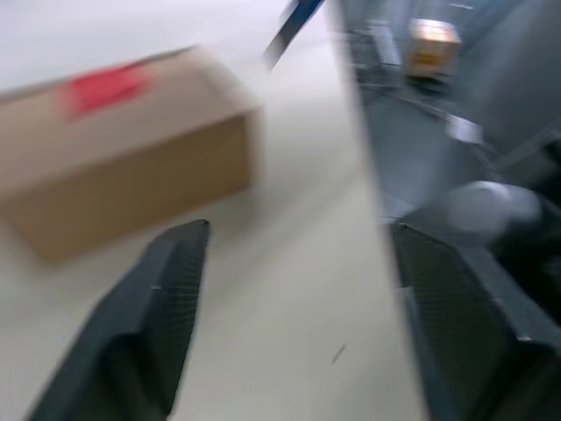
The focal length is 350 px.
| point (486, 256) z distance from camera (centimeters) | 7.2 |
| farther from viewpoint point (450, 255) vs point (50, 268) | point (50, 268) |
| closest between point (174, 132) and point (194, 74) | point (174, 132) |
